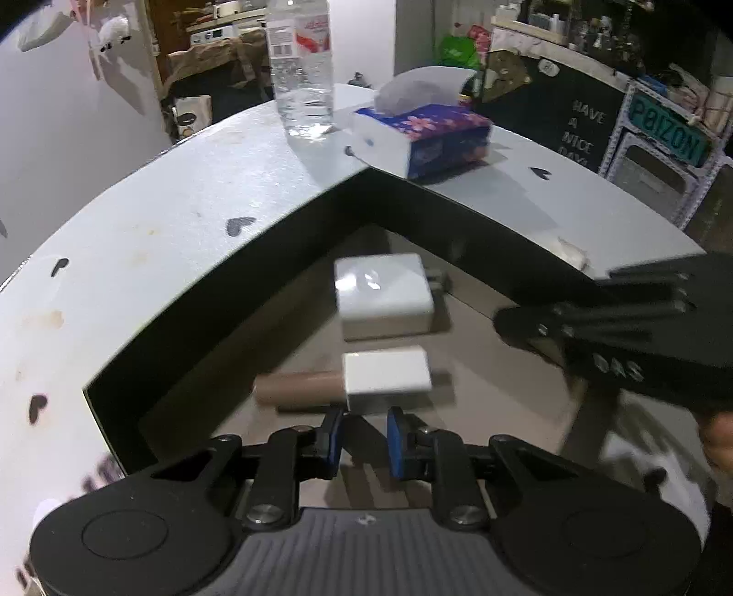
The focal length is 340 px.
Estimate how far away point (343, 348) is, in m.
0.196
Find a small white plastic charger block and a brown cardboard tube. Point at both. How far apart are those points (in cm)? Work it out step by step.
Small white plastic charger block: at (383, 292), depth ≈ 18.1 cm
Brown cardboard tube: at (296, 389), depth ≈ 16.2 cm
Offset across the image ≈ 6.5 cm
Depth offset = 18.1 − 16.2 = 1.9 cm
Distance = √(offset across the image² + depth offset²) = √(6.5² + 1.9²) = 6.8 cm
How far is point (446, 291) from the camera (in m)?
0.217
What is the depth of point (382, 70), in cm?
126.4
